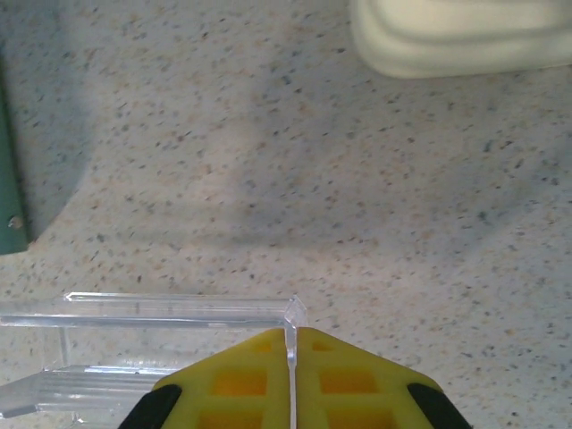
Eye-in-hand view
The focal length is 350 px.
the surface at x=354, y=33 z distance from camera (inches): 6
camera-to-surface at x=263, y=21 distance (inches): 6
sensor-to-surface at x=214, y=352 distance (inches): 7
